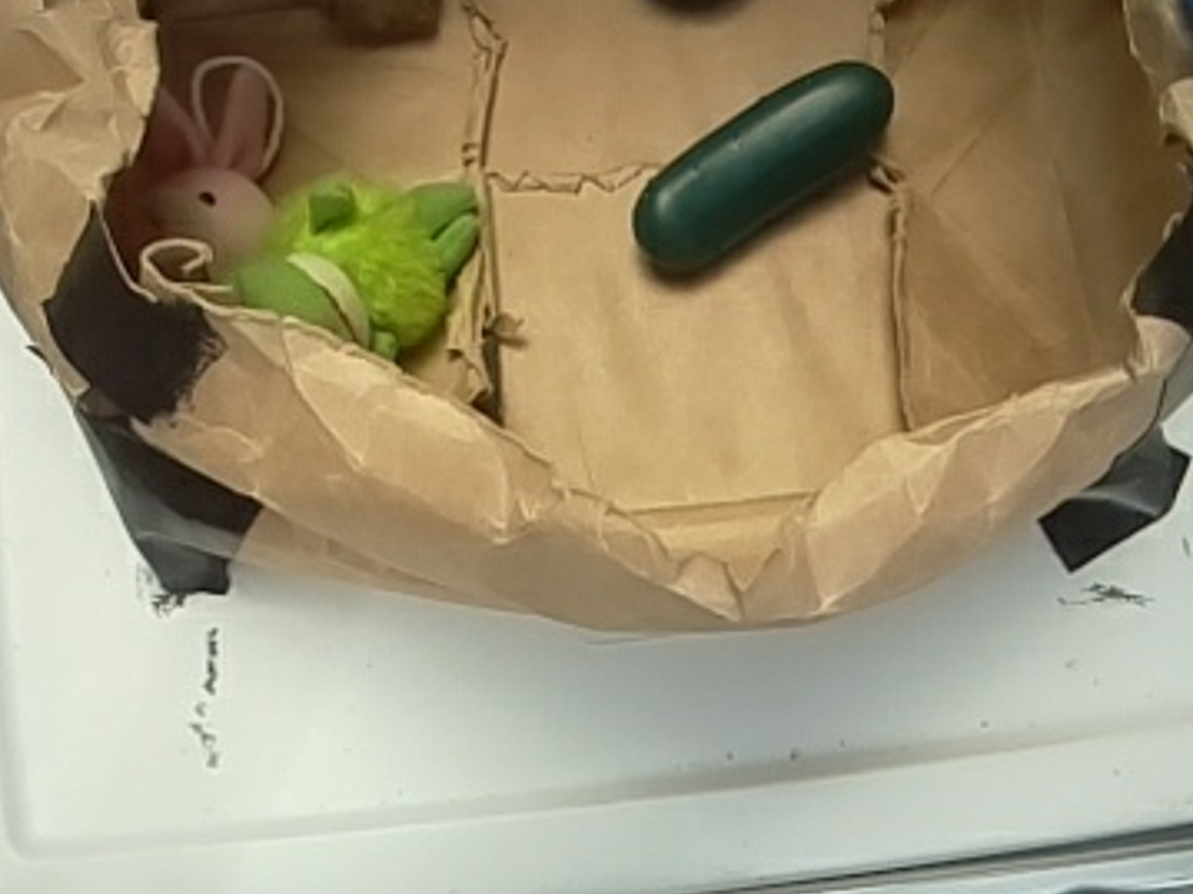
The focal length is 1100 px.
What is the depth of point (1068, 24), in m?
0.283
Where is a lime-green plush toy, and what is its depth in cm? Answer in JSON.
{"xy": [360, 260], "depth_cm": 25.5}
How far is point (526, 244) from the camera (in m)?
0.289
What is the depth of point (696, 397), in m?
0.284
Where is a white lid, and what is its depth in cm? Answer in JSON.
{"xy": [706, 722], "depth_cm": 27.7}
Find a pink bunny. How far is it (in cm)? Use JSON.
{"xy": [214, 164], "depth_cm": 28.1}
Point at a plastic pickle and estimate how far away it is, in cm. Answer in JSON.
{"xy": [759, 171], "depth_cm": 27.1}
